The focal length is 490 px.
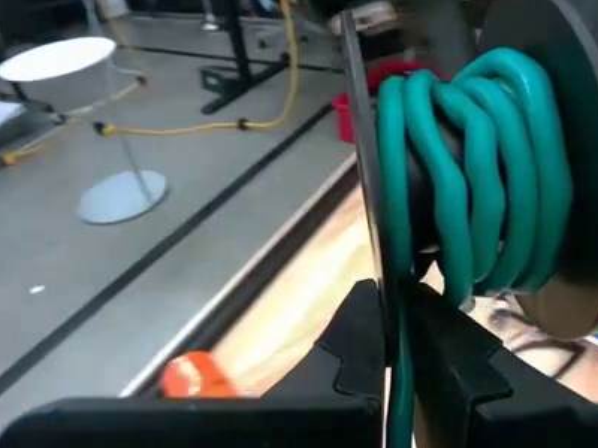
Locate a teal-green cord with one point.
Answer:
[482, 159]

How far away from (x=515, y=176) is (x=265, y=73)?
3168 mm

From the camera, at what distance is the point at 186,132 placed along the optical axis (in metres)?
2.692

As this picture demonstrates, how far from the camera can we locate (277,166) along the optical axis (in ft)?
7.402

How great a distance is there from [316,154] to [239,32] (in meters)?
1.073

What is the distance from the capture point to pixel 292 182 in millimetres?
2120

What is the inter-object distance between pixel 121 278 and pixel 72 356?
0.336m

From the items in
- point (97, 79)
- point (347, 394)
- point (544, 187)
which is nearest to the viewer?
point (347, 394)

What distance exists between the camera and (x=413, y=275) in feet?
0.318

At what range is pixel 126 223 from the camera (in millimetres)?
2081

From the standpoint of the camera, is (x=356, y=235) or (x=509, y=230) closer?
(x=509, y=230)

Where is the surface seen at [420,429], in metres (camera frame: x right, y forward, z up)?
(0.020, 0.080, -0.034)

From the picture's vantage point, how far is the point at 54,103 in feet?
10.930

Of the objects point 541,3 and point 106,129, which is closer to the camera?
point 541,3

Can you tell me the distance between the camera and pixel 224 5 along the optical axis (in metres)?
2.758

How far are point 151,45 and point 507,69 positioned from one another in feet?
14.155

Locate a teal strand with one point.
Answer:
(398, 396)

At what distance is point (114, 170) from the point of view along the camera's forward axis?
245.7 cm

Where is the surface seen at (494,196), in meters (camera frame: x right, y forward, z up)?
(0.037, 0.090, 0.005)
